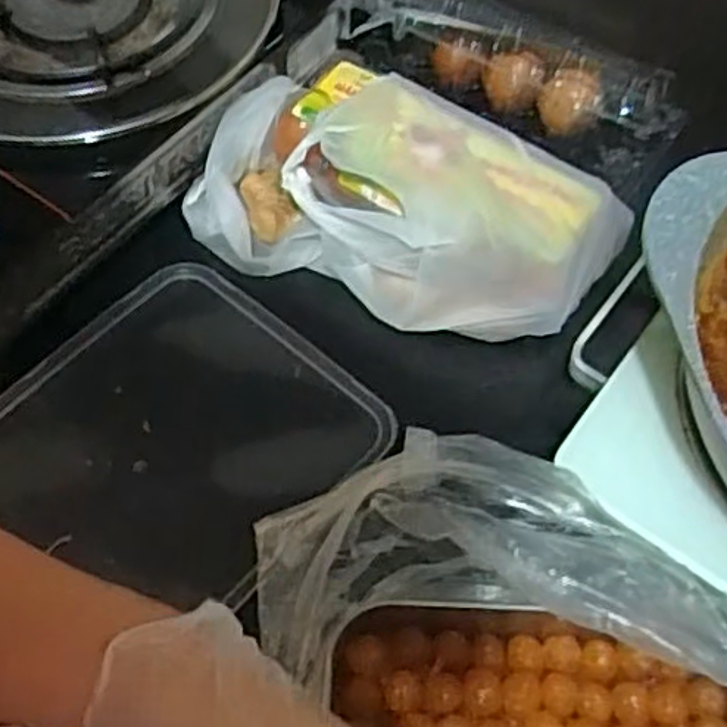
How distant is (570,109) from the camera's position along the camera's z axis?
2.025 feet

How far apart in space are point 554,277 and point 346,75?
0.198m

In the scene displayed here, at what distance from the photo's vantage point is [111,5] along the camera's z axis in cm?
60.2

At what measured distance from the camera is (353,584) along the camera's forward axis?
46.4 cm

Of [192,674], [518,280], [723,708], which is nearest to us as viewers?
[192,674]

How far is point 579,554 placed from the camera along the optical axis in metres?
0.426

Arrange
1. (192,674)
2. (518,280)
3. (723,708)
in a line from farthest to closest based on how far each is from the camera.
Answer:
(518,280) → (723,708) → (192,674)

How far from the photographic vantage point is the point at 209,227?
23.49 inches

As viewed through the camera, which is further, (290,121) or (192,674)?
(290,121)

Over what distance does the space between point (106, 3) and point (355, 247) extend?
0.255 meters

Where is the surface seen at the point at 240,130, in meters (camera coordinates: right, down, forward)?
(-0.084, -0.159, 0.600)

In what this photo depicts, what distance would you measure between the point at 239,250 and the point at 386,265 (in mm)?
105

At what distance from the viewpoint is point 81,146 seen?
529mm

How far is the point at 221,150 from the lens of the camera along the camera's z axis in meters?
0.589

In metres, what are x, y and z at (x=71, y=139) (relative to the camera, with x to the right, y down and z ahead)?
(-0.177, -0.136, 0.525)

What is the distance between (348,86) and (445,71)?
0.285 ft

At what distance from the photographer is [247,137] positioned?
23.71 inches

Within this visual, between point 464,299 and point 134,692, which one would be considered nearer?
point 134,692

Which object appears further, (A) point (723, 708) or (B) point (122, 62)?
(B) point (122, 62)

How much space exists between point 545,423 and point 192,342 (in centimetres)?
25.2

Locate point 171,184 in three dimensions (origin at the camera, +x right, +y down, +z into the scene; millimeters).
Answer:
(-131, -122, 600)

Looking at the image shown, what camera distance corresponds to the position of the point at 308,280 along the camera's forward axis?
1.979ft

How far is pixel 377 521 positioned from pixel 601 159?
344mm
